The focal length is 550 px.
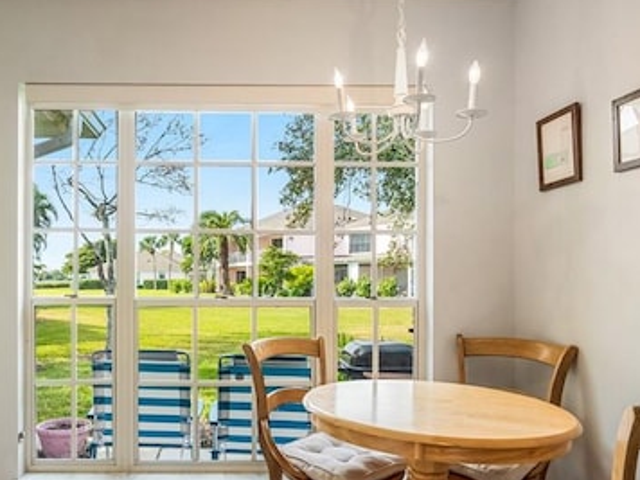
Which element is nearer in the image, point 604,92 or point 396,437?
point 396,437

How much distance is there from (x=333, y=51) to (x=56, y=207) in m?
1.51

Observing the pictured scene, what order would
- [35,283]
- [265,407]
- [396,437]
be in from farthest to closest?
1. [35,283]
2. [265,407]
3. [396,437]

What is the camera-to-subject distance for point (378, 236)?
9.17 feet

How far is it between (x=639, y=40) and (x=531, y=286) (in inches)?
40.4

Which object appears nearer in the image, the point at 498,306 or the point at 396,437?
the point at 396,437

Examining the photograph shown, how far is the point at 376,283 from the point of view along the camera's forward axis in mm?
2774

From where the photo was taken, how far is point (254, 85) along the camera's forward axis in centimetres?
259

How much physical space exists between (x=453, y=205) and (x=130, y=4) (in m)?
1.77

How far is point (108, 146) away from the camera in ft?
8.42

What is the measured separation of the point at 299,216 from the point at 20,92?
4.74ft

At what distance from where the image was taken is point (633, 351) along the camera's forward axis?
6.73ft

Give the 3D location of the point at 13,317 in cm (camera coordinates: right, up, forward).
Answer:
(-142, -35, 231)

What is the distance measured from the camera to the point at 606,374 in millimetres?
2173

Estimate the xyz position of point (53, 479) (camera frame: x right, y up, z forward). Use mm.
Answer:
(-1246, -1121, 2316)

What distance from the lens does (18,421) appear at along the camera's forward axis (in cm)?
230

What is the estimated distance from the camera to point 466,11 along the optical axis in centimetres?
279

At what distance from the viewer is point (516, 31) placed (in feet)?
9.23

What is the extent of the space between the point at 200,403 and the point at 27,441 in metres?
0.86

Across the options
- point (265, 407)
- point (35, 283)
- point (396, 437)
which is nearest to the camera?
point (396, 437)

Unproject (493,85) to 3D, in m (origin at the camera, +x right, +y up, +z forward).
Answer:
(0.77, 0.71, 2.79)

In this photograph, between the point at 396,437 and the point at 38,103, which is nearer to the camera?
the point at 396,437

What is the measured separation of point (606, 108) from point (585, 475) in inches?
54.4
